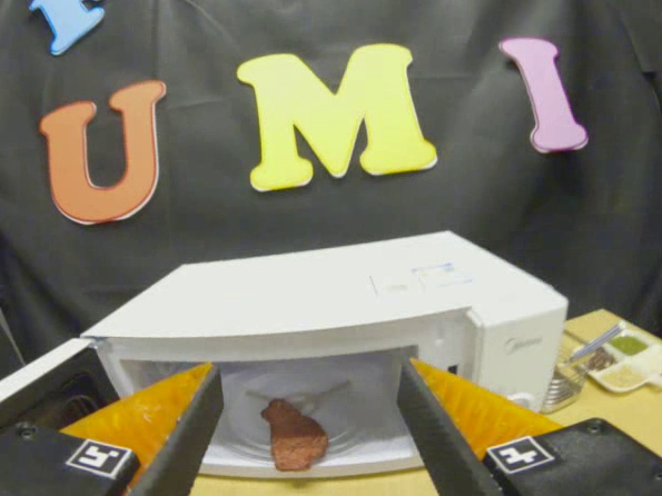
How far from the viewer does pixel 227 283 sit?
1.343 ft

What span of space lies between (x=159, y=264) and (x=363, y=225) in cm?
41.6

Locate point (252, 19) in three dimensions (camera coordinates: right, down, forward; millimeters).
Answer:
(-155, -547, 591)

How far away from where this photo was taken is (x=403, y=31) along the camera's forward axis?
2.021 ft

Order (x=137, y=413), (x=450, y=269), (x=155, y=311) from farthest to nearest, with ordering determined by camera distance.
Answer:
1. (x=450, y=269)
2. (x=155, y=311)
3. (x=137, y=413)

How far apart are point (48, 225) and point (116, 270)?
218 mm

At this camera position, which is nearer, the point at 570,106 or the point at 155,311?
the point at 155,311

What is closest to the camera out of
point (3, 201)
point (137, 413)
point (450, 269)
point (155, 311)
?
point (137, 413)

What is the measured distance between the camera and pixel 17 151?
1.866 feet

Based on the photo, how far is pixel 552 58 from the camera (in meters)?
0.596

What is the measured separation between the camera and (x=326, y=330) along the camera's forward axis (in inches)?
9.86

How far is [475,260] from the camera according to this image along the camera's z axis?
37.4 centimetres

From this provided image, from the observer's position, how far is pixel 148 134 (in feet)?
1.996

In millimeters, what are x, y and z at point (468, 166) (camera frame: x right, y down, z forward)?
(279, -181, 657)

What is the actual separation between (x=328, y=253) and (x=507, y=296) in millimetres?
288

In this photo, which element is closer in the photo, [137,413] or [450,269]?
[137,413]

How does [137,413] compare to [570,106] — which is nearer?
[137,413]

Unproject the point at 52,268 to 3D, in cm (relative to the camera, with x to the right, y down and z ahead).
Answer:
(-63.0, 6.3, 62.8)

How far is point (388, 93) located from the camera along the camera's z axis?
0.642m

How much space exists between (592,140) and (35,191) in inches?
51.83

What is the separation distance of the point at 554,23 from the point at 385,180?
0.666 metres

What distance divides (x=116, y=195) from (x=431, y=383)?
0.709 metres

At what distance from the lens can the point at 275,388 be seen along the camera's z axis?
1.493 ft
